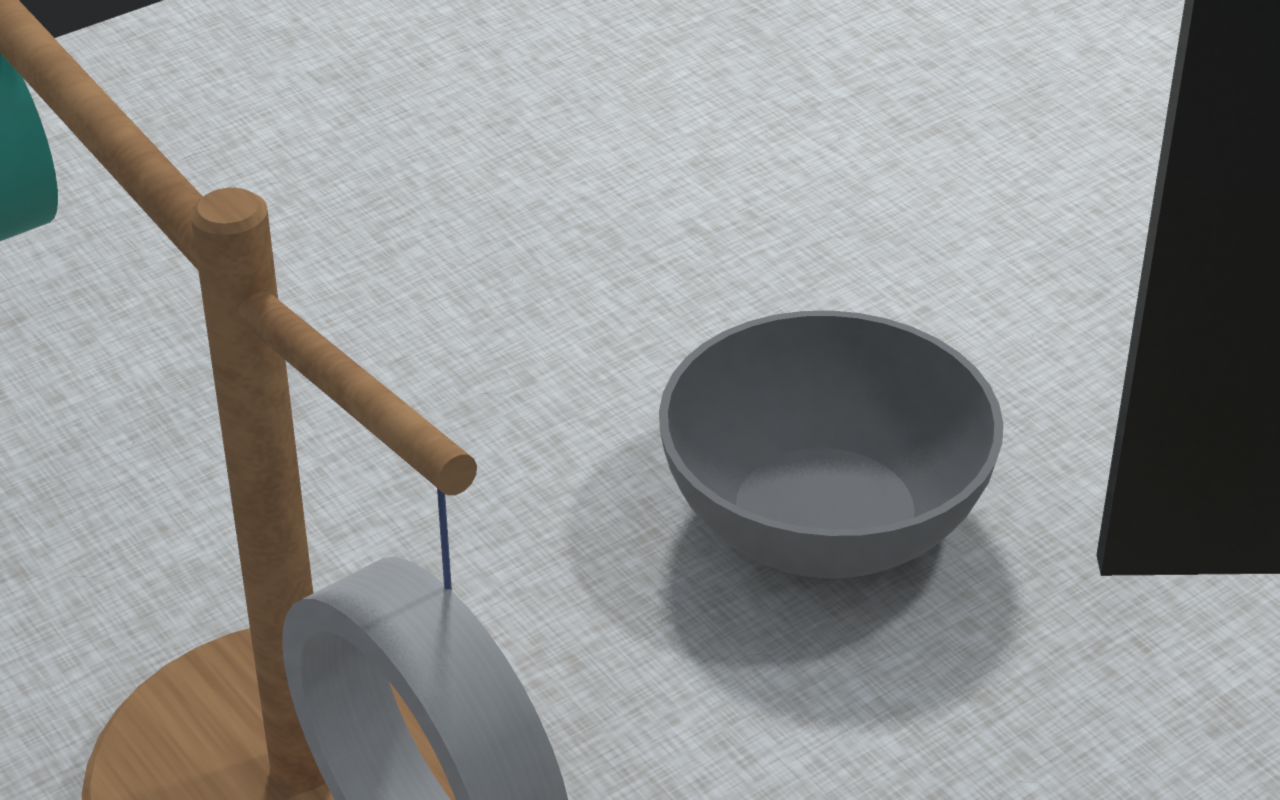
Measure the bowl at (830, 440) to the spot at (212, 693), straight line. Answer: 23.7 cm.
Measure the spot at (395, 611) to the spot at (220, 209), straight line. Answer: 11.1 cm.
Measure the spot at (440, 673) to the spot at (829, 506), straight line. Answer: 29.8 cm.
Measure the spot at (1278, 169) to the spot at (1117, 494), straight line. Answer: 10.8 cm.
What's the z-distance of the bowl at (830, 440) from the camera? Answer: 89.2 cm.
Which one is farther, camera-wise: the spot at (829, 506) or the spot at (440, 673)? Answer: The spot at (829, 506).
